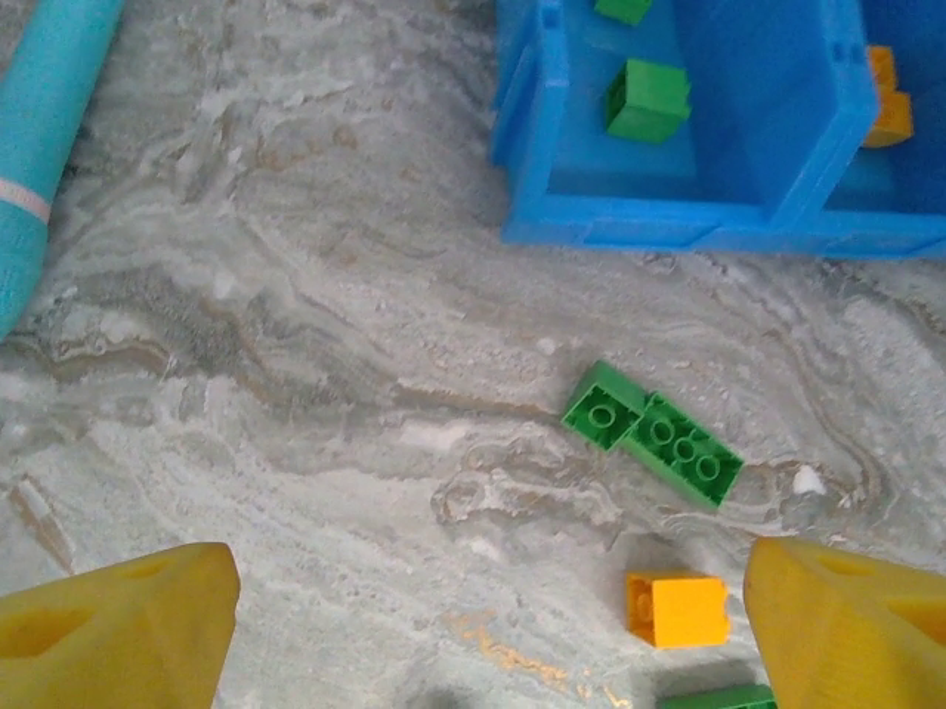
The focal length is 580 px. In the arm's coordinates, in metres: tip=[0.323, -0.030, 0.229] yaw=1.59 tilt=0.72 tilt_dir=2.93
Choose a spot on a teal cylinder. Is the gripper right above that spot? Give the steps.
Teal cylinder: pixel (52, 133)
Where the gripper would land: (406, 526)
Error right in the image: about -0.178 m
Error up in the image: about 0.183 m
Image right, in the arm's axes = (cos(yaw), sin(yaw)) = (cos(1.59), sin(1.59)) = (-0.019, 1.000)
Image up, in the arm's axes = (-sin(yaw), cos(yaw)) = (-1.000, -0.019)
Move = error right * image right + error up * image up = -0.178 * (-0.019, 1.000) + 0.183 * (-1.000, -0.019) = (-0.180, -0.181) m
New position = tip + move = (0.323, -0.030) + (-0.180, -0.181) = (0.143, -0.211) m
Length of the move = sqrt((-0.180)^2 + (-0.181)^2) = 0.255 m
Lined up (within 0.02 m)? 0.255 >= 0.02, so no
